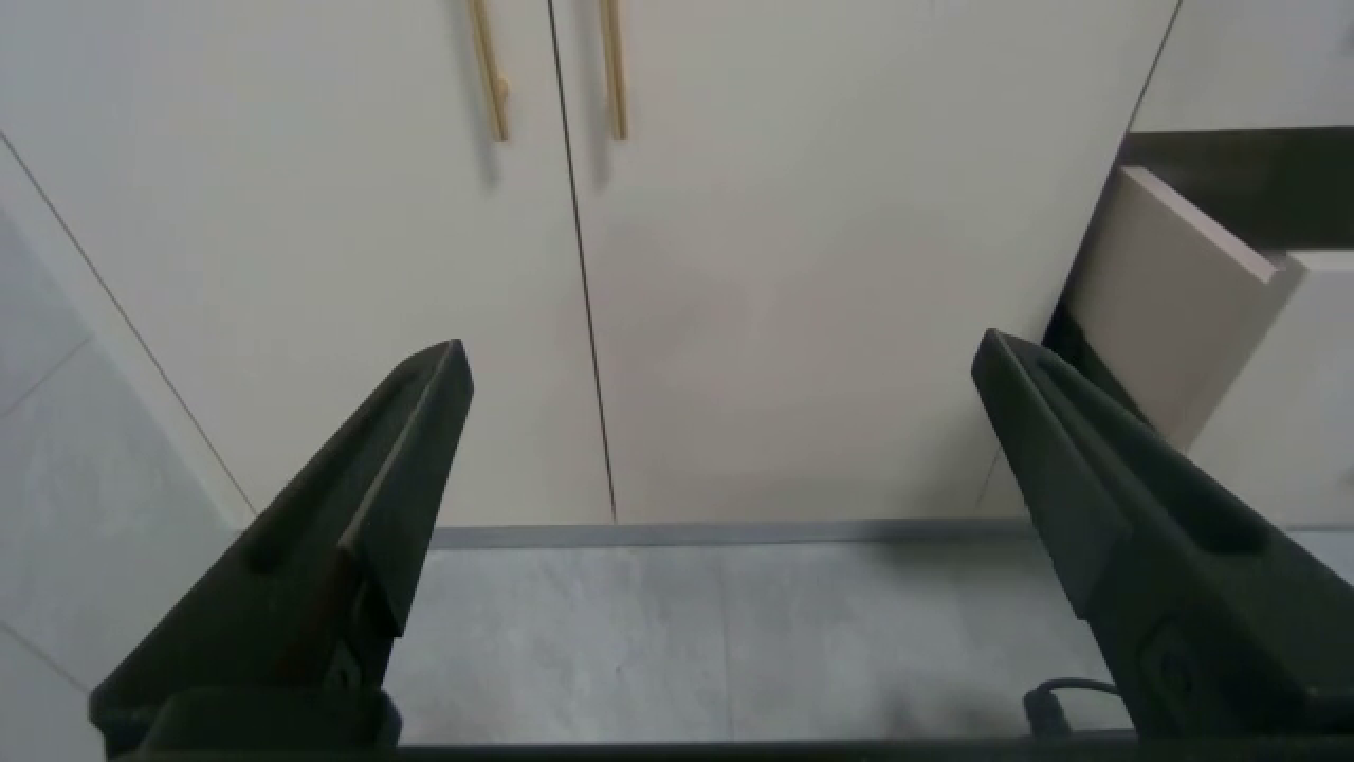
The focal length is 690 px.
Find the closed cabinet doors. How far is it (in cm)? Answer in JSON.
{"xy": [555, 233], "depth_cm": 53.0}
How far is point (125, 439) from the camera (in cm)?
60.4
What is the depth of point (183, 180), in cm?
49.7
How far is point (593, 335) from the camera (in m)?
0.594
